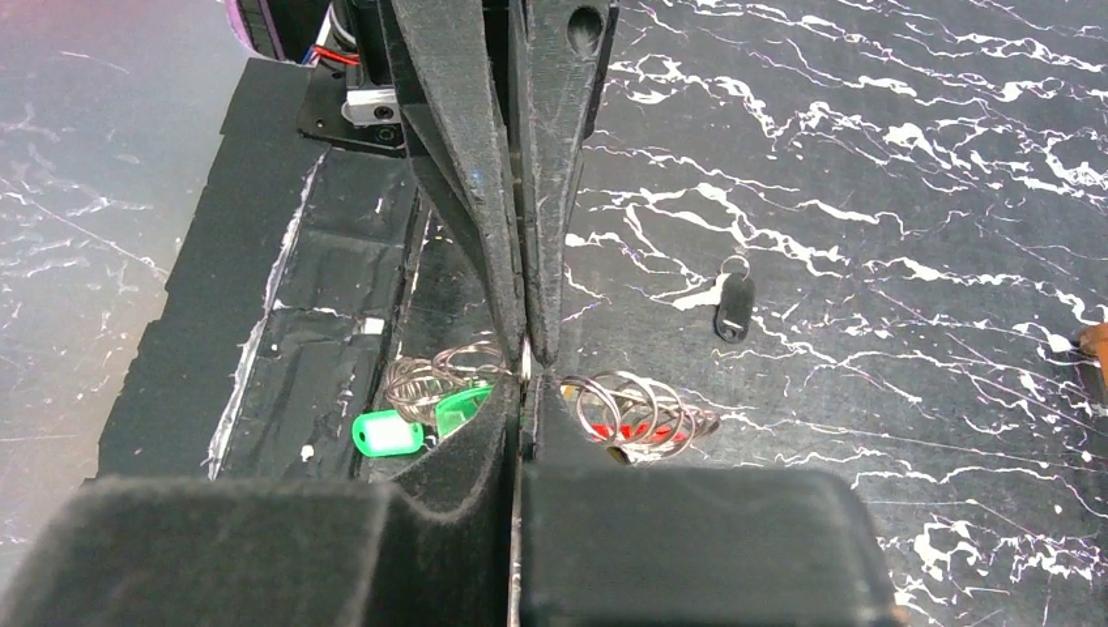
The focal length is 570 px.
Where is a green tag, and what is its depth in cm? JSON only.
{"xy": [386, 436], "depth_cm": 28.1}
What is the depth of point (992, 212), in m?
0.437
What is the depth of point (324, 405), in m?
0.297
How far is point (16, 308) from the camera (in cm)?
28.5
